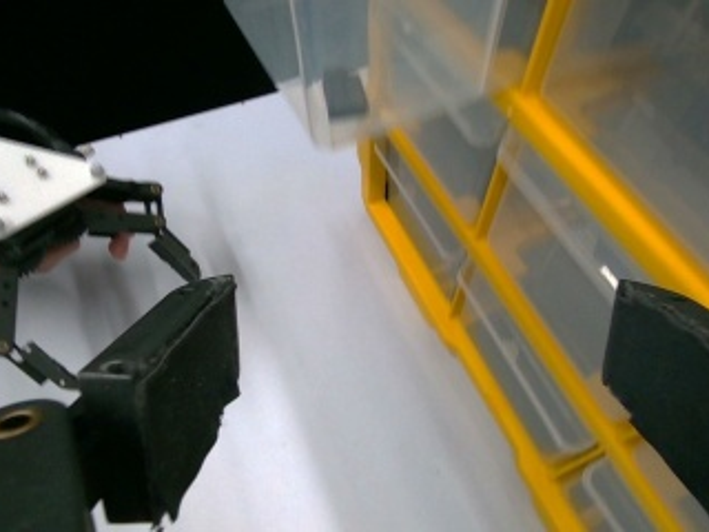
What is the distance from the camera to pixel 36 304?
38.6 centimetres

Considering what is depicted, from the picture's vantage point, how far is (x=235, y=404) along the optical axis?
1.126 ft

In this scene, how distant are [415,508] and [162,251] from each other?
236 millimetres

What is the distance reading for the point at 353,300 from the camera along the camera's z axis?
38.6 cm

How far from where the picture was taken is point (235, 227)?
42.7 centimetres

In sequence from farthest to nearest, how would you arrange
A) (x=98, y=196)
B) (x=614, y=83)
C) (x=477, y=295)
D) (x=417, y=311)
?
(x=417, y=311)
(x=98, y=196)
(x=477, y=295)
(x=614, y=83)

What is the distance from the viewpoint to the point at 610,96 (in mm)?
156

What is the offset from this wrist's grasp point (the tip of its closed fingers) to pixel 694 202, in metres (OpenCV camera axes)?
(0.090, -0.026, 0.030)

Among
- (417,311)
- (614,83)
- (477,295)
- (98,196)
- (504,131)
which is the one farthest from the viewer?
(417,311)

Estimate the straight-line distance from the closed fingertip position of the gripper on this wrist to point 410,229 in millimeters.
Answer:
262

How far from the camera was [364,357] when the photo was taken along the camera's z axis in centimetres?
36.0

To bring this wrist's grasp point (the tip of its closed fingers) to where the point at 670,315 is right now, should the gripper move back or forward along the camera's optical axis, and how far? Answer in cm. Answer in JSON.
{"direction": "back", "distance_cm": 3.5}

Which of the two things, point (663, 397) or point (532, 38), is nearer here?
point (663, 397)

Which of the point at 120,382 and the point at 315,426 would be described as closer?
the point at 120,382

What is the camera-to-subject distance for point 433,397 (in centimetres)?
34.2

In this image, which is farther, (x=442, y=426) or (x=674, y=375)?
(x=442, y=426)

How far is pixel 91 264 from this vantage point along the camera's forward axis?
1.330 feet

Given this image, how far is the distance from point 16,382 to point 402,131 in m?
0.326

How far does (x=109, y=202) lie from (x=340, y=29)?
23.9 centimetres

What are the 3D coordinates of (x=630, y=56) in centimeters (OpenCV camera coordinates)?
(8.6, -6.5, 14.5)

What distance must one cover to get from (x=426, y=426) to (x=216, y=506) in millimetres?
146

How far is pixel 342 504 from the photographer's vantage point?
1.007ft

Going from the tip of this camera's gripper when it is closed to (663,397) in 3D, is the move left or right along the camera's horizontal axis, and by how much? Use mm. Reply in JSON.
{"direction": "right", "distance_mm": 39}

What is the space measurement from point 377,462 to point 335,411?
45 millimetres

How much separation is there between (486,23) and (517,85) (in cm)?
3.4

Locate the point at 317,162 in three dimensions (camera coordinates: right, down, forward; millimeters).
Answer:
(-35, -99, 467)

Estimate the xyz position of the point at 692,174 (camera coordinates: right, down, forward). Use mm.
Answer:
(101, -28, 139)
